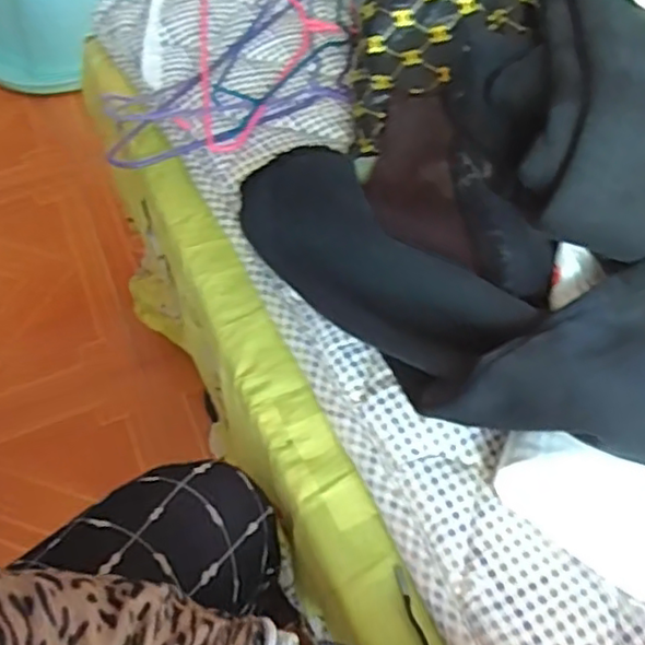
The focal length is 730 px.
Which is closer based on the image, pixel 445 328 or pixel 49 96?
pixel 445 328

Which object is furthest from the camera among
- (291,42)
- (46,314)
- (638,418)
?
(46,314)

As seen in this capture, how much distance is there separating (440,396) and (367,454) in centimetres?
7.9

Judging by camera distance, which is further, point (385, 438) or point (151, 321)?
point (151, 321)

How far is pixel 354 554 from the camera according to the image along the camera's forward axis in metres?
0.479

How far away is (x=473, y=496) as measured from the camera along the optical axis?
482mm

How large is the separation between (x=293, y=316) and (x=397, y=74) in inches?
9.81

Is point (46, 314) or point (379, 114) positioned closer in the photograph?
point (379, 114)

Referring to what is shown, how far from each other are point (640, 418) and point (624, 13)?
0.291 m

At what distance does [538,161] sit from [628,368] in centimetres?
13.8

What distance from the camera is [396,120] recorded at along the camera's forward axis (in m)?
0.633

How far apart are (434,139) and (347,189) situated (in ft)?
0.312

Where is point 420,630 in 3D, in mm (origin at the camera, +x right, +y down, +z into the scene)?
(62, 192, 447)

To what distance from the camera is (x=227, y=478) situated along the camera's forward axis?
51.1 centimetres

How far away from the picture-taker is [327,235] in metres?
0.547

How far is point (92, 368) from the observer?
106.5 cm

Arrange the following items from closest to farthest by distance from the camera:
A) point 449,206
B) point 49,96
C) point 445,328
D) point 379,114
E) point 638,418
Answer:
point 638,418 → point 445,328 → point 449,206 → point 379,114 → point 49,96

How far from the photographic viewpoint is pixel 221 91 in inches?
28.46

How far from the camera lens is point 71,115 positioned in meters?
1.419

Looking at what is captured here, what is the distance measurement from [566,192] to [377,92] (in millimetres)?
275

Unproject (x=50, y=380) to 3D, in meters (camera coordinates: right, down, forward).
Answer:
(-0.374, 0.082, 1.062)

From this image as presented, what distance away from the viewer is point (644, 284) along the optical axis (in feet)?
1.456

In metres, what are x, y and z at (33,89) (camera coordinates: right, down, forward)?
(-0.549, -0.449, 1.469)
